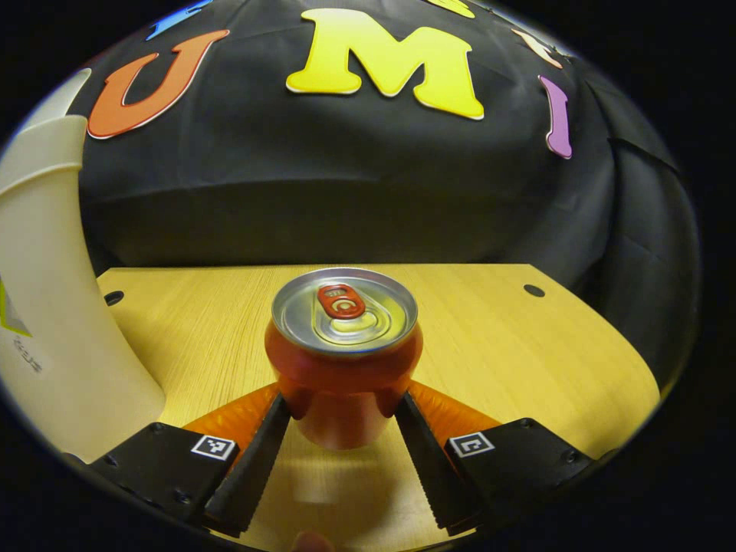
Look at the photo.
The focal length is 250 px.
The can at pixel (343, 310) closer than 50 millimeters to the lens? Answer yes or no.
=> no
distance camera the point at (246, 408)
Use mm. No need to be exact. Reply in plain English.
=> Approximately 94 millimeters.
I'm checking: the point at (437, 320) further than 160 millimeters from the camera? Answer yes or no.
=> yes
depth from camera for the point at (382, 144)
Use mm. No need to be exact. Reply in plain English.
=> That's 318 millimeters.
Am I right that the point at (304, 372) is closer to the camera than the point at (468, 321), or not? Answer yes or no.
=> yes
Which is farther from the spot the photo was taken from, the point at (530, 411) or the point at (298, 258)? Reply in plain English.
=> The point at (298, 258) is farther.
